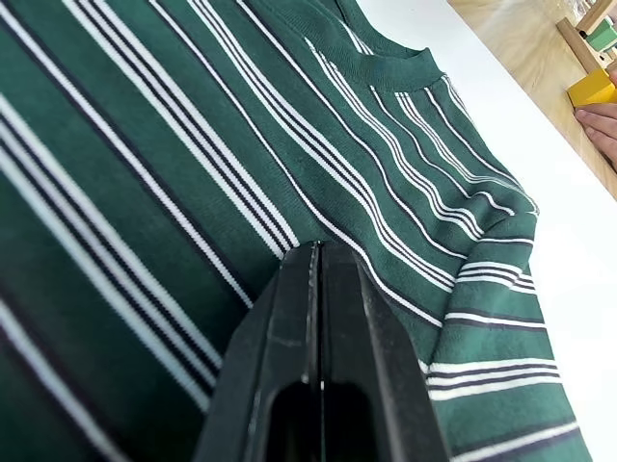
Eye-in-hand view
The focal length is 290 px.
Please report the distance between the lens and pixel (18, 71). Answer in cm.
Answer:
roughly 7.8 cm
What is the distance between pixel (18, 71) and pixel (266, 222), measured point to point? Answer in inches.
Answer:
roughly 3.1 in
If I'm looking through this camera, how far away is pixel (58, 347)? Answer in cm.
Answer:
roughly 7.3 cm
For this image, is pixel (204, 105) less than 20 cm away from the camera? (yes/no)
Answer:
yes
